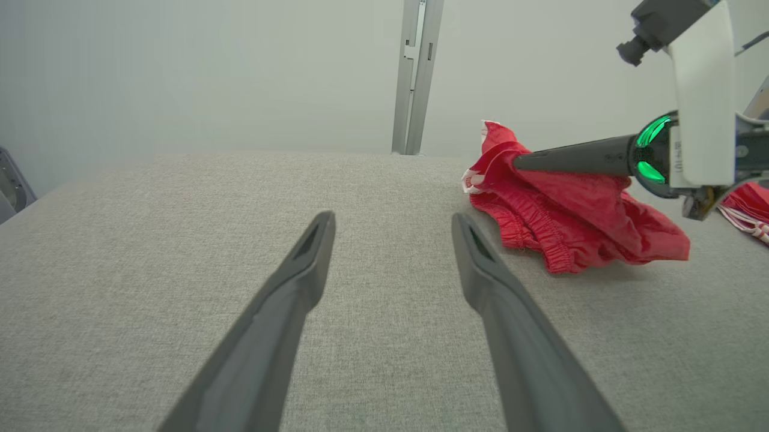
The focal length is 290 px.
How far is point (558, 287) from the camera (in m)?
0.241
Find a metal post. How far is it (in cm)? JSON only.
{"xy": [417, 72], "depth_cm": 67.3}
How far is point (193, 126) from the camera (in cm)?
70.5
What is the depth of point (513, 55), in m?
0.663
